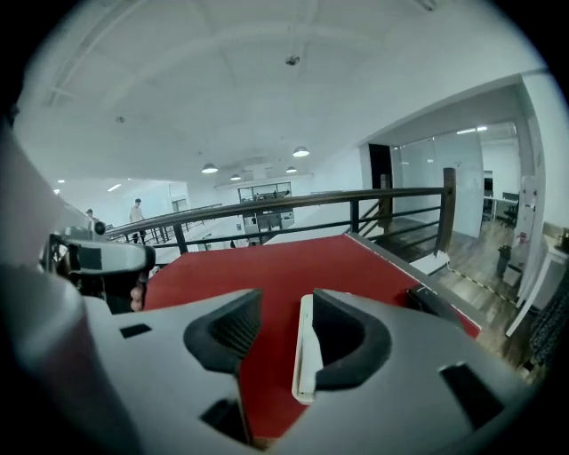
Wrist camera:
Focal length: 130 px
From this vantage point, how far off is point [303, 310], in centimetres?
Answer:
26.5 cm
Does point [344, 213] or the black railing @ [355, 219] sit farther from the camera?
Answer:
Point [344, 213]
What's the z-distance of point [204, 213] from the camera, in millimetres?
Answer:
867 mm
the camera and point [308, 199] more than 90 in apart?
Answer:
No
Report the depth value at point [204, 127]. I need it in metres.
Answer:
2.999 m
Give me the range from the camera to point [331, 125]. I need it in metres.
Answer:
3.624 m
